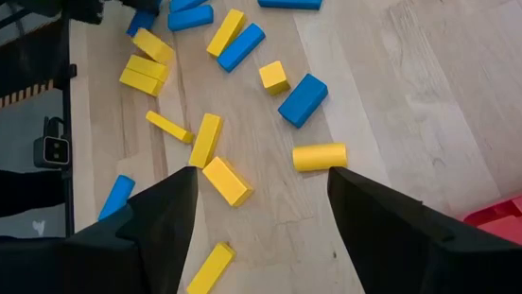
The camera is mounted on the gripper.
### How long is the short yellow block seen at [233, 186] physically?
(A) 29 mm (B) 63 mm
B

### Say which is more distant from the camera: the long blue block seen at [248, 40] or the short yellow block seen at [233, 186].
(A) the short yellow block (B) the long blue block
B

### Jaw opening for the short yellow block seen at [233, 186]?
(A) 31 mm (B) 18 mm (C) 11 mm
A

